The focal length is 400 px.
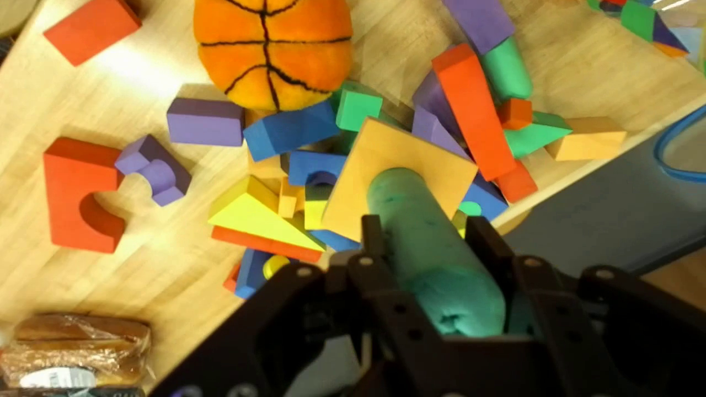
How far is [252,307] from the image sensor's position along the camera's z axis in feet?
0.335

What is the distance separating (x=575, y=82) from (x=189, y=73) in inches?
17.06

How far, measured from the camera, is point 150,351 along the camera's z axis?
742mm

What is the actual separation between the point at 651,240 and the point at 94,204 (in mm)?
2466

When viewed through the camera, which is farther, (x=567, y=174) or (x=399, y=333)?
(x=567, y=174)

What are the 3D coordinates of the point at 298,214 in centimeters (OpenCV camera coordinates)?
(-7.5, 2.0, 54.1)

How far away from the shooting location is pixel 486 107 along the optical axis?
1.301 feet

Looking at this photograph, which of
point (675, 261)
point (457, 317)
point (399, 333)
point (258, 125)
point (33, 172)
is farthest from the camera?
point (675, 261)

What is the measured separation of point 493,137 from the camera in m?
0.420

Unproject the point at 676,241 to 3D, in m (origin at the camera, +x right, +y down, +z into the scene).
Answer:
(1.697, 0.225, 2.132)

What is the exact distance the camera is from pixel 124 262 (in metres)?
0.609

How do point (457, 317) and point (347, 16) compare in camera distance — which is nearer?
point (457, 317)

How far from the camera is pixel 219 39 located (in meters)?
0.320

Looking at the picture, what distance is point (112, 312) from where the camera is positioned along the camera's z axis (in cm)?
68.1

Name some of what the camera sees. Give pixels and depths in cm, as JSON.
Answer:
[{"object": "square block", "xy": [353, 187], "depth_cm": 23.0}, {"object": "cylinder", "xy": [408, 220], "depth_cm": 15.9}]

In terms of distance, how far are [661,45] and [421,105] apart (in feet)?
0.688

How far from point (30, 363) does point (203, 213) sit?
39.8cm

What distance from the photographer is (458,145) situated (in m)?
0.430
